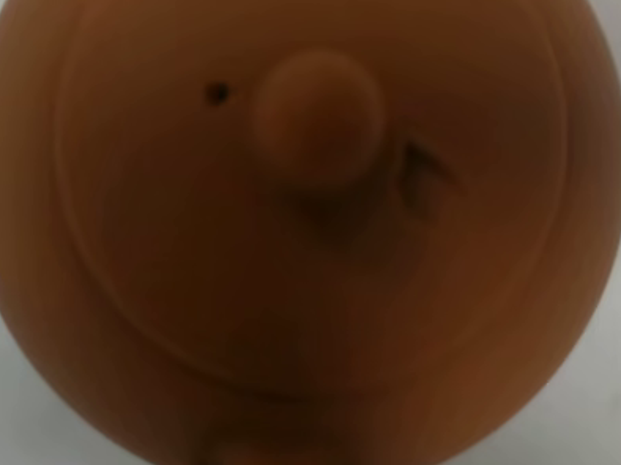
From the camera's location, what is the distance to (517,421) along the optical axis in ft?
0.703

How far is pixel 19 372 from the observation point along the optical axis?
0.270 meters

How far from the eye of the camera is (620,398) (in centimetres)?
20.5

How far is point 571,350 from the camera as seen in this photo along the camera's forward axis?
199mm

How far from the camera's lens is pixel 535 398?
211mm

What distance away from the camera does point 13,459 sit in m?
0.278

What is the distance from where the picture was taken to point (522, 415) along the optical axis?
21.3cm
